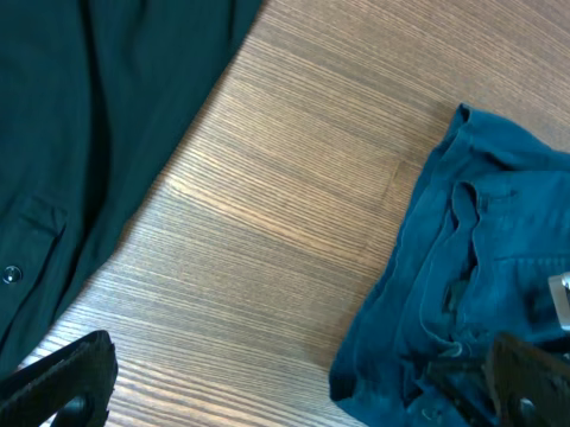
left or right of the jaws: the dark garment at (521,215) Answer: For the dark garment at (521,215), it's right.
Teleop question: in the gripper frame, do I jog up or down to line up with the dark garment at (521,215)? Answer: It's down.
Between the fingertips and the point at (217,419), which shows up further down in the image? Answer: In the image, the point at (217,419) appears further down.
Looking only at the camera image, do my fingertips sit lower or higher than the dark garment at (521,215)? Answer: The fingertips are lower in the camera image.
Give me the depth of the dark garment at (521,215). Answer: It's 31.3 cm away.
